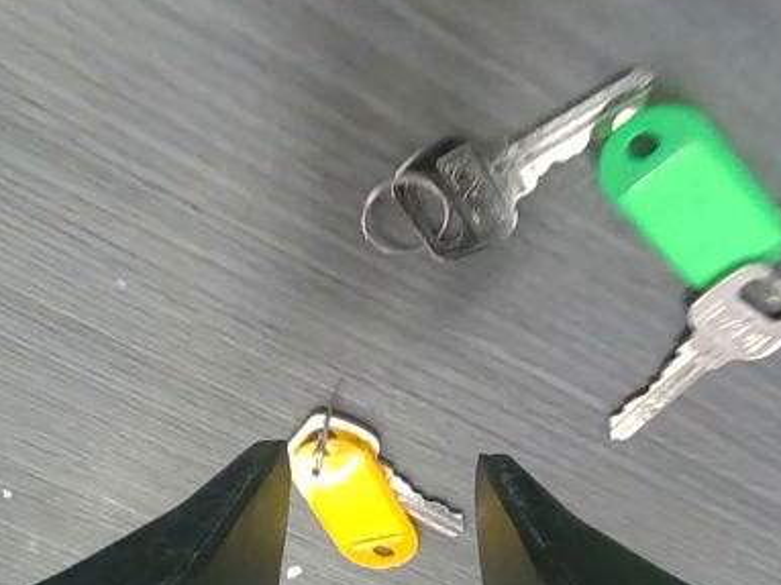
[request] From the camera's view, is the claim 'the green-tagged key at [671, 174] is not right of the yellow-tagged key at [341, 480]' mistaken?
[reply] Yes.
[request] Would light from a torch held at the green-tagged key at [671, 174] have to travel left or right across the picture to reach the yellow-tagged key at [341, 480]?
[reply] Left.
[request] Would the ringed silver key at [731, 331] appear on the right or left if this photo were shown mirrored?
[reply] Left.
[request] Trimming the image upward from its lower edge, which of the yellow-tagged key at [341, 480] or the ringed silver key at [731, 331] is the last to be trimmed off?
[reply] The ringed silver key.
